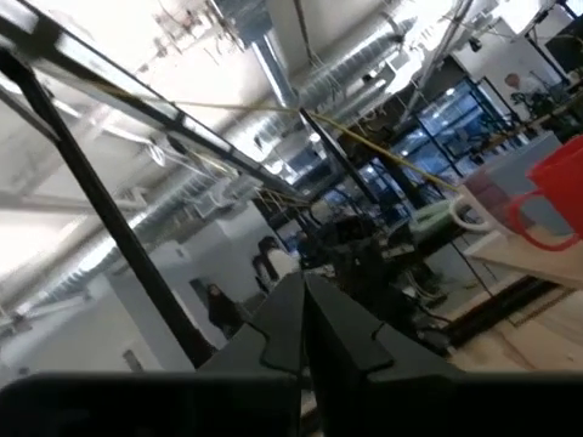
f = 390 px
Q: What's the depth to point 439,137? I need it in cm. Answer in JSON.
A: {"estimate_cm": 574.9}
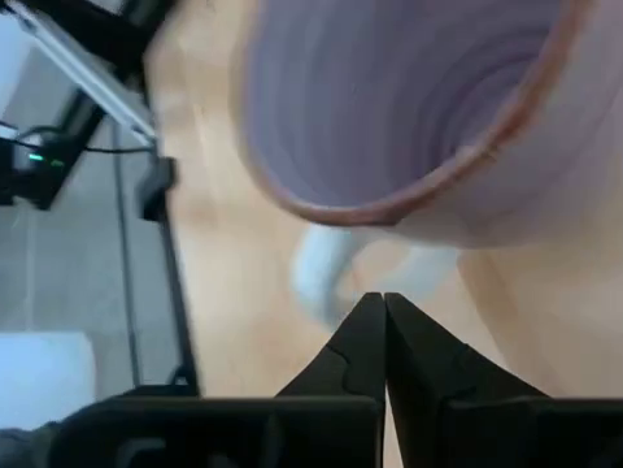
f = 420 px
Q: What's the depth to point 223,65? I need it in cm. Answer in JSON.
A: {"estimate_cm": 33.0}
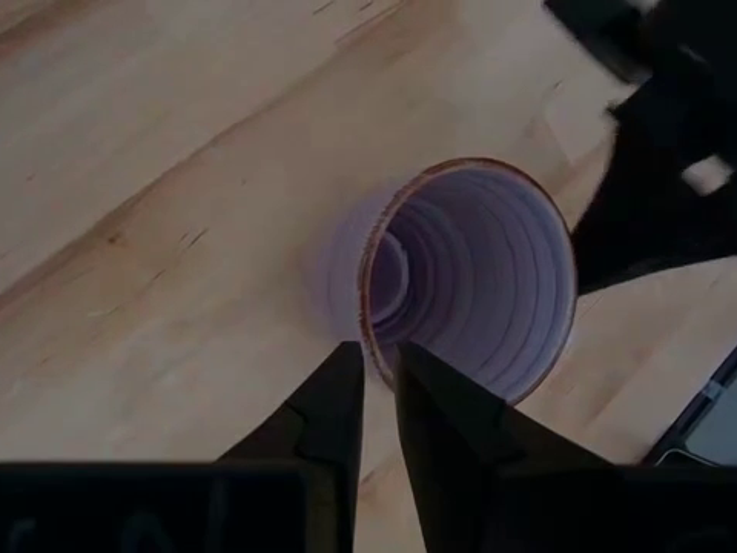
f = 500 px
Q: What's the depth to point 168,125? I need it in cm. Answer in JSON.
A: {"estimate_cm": 22.3}
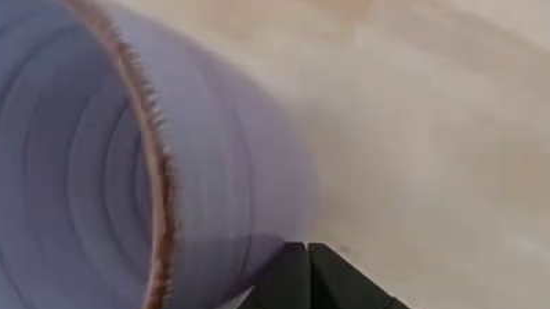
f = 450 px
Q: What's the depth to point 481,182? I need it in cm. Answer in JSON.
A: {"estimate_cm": 14.2}
